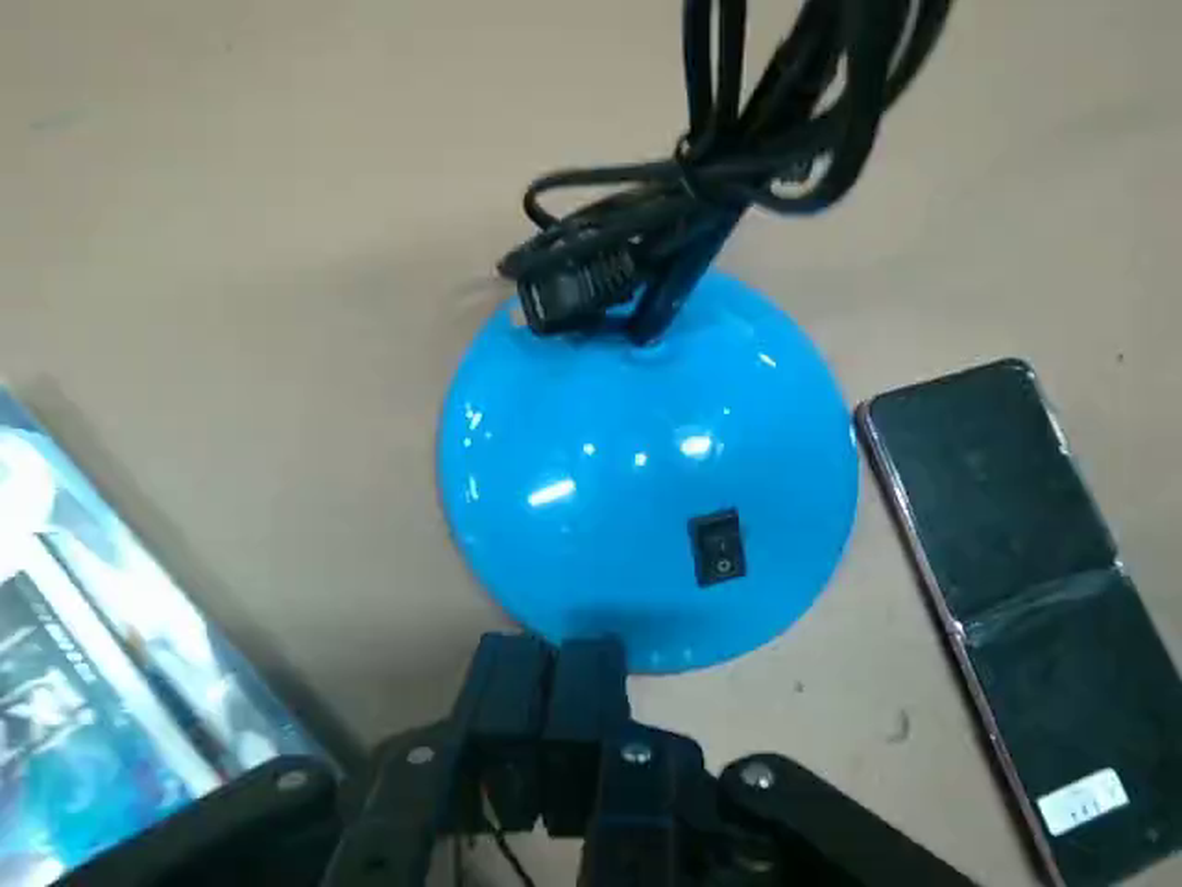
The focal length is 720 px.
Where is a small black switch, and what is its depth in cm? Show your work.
Location: (719, 546)
Opposite edges: (711, 514), (723, 582)
Size in pixels = √((723 − 711)² + (582 − 514)²) = 69 px
Real size ≈ 2.1 cm
Depth = focal length × real size ÷ size in pixels = 720 × 2.1 ÷ 69 = 21.9 cm
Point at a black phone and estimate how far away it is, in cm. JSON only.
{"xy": [1014, 555], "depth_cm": 24.7}
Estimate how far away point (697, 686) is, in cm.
22.5
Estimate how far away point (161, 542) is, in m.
0.209
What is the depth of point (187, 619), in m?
0.197
